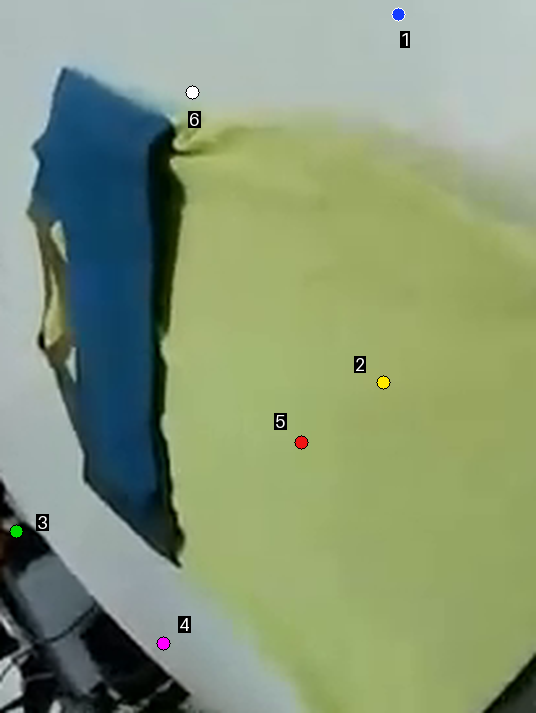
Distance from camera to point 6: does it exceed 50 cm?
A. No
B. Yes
A
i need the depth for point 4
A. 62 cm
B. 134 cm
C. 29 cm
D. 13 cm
A
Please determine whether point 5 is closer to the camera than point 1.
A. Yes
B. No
B
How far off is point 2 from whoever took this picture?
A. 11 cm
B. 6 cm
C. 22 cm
C
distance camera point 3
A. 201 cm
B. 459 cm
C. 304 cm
A
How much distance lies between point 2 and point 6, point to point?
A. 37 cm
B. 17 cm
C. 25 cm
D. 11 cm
B
